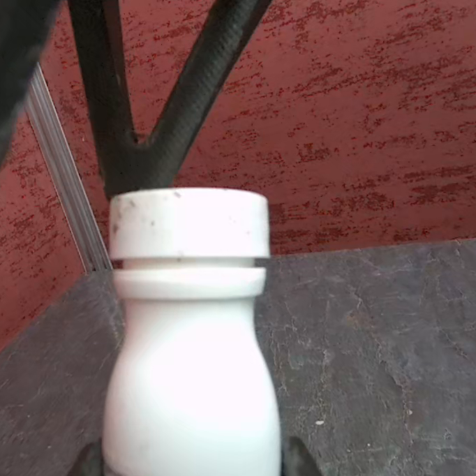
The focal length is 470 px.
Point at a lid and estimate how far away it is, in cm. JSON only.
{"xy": [175, 223], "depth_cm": 8.0}
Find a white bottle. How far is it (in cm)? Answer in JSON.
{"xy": [189, 412], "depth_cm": 7.7}
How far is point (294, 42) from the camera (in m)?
0.595
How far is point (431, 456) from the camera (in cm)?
30.7
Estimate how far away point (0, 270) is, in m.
0.676
